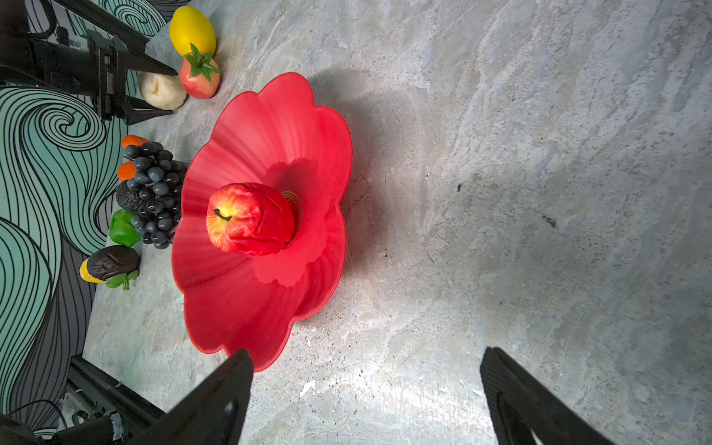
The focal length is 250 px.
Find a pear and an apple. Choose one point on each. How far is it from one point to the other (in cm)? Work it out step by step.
Pear: pixel (160, 92), depth ≈ 42.2 cm
Apple: pixel (250, 219), depth ≈ 21.2 cm
Gap across the image ≈ 31.8 cm
Depth gap = 42.2 - 21.2 = 21.0 cm
Total distance = √(gap across the image² + depth gap²) = √(31.8² + 21.0²) = 38.1 cm
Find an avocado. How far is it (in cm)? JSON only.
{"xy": [112, 261], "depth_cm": 40.8}
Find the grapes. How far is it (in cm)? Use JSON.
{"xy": [157, 189], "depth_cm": 36.1}
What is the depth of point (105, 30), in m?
0.619
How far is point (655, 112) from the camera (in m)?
0.149
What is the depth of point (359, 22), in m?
0.279
